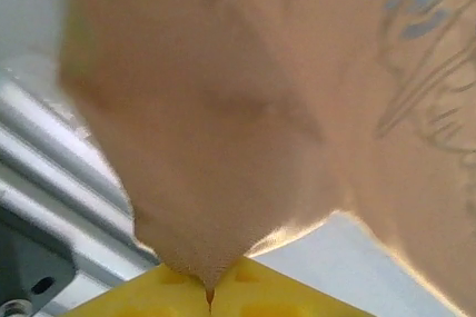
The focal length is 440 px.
Operator: Can you confirm the jaws are lined up with the tan cloth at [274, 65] to within 1.8 centimeters?
Robot: no
Operator: How much more must the gripper move forward for its fingers to be level with the tan cloth? No need to be exact.
Robot: About 10 centimeters.
